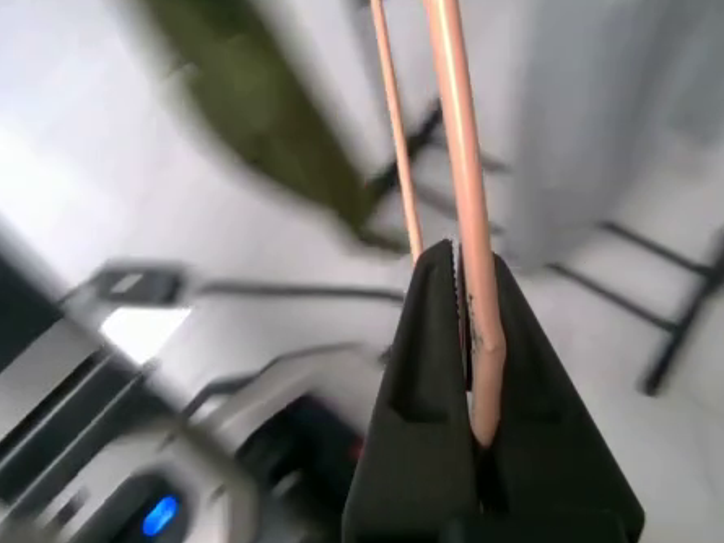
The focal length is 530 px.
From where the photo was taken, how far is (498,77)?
51.15 inches

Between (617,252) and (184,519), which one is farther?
(617,252)

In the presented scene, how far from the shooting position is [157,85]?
1551 millimetres

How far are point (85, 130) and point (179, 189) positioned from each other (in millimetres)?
391

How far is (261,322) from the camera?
1201 millimetres

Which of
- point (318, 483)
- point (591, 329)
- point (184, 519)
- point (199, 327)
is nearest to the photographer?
point (184, 519)

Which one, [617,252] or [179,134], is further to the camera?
[179,134]

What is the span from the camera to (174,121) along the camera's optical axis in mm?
1487

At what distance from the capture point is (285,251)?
1.258 m

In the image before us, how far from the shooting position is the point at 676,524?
2.841 feet

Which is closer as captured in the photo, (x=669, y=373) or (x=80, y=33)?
(x=669, y=373)

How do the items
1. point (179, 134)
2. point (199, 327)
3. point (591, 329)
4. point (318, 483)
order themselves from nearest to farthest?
point (318, 483)
point (591, 329)
point (199, 327)
point (179, 134)

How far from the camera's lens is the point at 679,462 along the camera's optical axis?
2.946ft

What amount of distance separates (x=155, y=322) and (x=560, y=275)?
92.0 cm

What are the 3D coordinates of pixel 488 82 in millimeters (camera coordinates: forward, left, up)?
(1299, -323, 482)

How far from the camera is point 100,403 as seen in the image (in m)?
0.456

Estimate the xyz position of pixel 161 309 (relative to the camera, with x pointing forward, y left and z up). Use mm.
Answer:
(1263, 460, -88)

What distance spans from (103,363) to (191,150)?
1.083m

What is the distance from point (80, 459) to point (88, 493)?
35 millimetres

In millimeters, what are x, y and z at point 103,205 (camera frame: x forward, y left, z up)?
(1425, 667, 172)

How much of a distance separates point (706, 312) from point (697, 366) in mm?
113

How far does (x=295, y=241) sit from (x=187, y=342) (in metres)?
0.332

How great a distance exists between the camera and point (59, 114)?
1.594 meters
